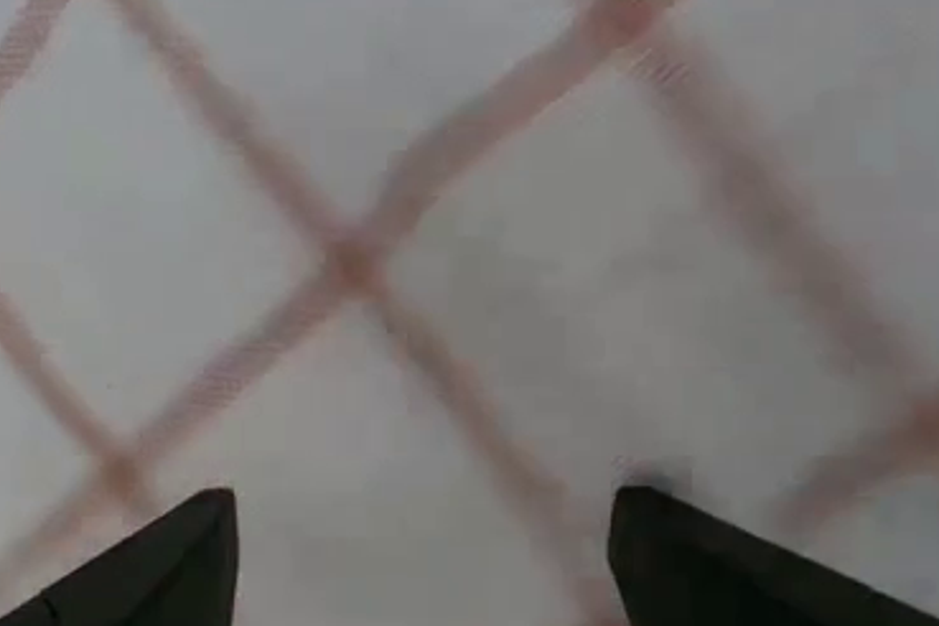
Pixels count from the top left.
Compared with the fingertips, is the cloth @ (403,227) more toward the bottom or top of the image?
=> top
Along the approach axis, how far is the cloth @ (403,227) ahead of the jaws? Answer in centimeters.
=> 2.9
